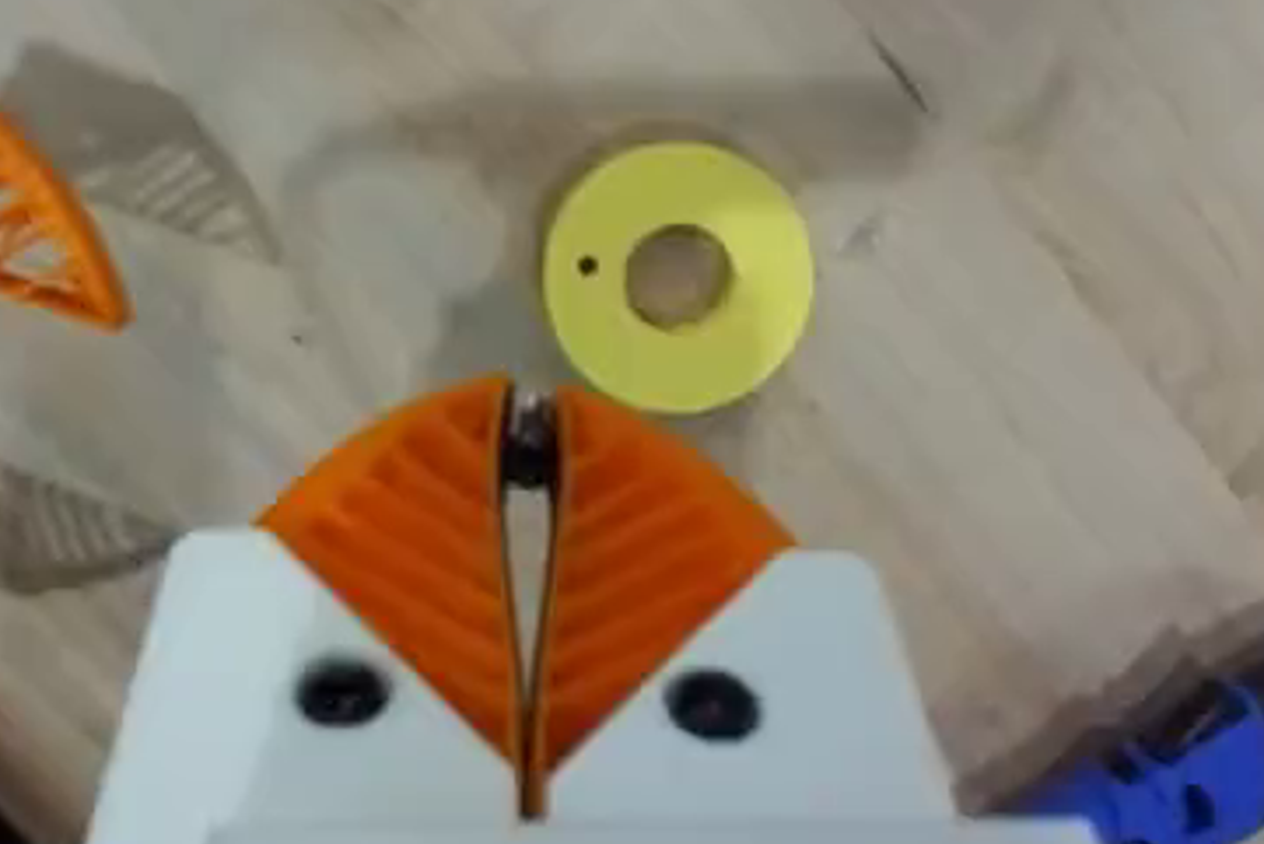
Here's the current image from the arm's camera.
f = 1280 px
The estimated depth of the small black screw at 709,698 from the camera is 13.7 centimetres.
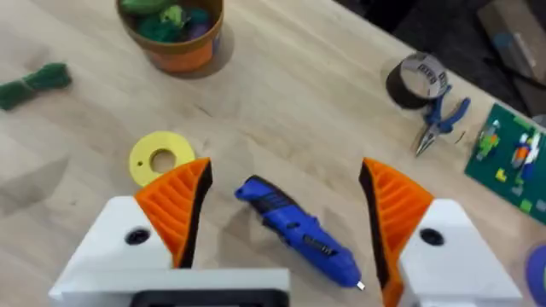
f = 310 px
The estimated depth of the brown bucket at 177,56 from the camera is 42.4 centimetres.
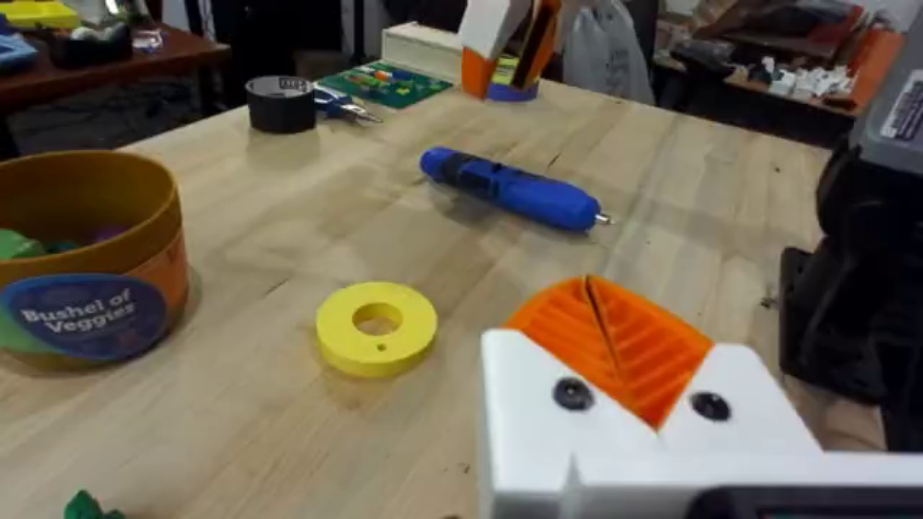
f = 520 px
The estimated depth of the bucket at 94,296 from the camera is 30.7 centimetres.
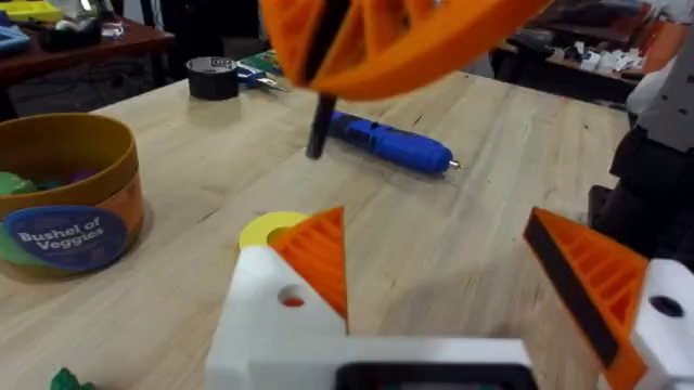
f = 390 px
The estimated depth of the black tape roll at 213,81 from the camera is 66.0 centimetres.
